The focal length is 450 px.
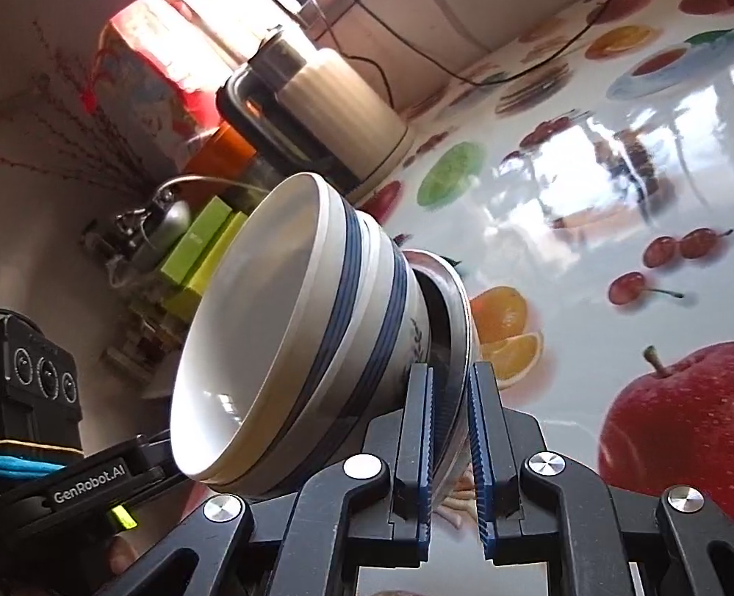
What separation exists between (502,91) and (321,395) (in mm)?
462

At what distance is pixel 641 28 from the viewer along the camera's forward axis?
0.309m

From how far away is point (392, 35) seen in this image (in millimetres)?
633

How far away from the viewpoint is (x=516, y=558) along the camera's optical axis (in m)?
0.067

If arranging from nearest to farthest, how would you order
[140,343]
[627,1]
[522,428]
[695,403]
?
[522,428] → [695,403] → [627,1] → [140,343]

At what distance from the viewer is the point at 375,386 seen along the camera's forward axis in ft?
0.382

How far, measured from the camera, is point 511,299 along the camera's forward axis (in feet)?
0.837

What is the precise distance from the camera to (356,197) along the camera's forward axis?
23.11 inches

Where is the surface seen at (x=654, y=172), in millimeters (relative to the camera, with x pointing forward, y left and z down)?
(214, -164, -71)

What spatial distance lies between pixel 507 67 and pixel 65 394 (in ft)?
1.869

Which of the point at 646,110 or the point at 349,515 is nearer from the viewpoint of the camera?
the point at 349,515

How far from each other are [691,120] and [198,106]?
74.2 cm

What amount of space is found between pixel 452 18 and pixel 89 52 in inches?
34.23

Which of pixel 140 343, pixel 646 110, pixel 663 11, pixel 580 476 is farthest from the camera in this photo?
pixel 140 343

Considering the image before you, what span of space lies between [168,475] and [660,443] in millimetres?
194

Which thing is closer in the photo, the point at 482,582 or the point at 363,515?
the point at 363,515

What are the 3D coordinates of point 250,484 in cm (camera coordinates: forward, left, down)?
(11.6, 3.4, 5.2)

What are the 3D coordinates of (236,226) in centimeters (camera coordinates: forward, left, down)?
(67.4, 20.3, -10.6)

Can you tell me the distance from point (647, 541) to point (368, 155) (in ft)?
1.796

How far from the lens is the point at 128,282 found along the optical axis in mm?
902

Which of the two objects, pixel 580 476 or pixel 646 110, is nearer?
pixel 580 476

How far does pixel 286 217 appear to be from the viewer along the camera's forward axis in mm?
173

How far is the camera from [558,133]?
1.042 ft
